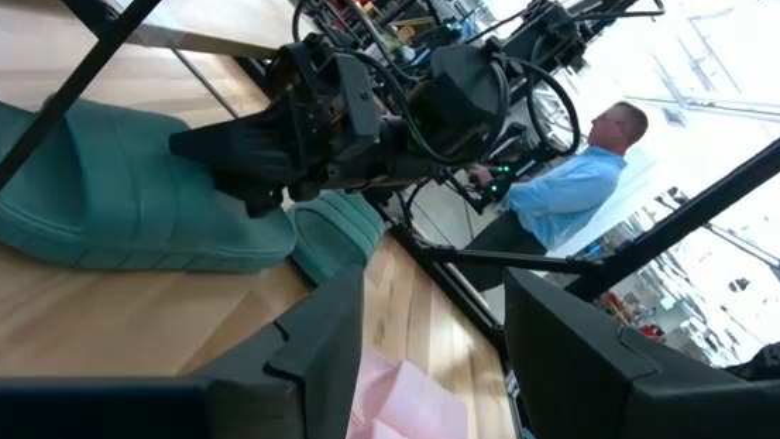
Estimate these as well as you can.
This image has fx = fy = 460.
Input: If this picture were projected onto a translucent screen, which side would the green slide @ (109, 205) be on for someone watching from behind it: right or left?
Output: right
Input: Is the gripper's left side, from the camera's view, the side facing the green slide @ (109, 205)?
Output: yes
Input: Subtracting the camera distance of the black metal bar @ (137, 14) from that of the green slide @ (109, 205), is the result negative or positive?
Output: positive
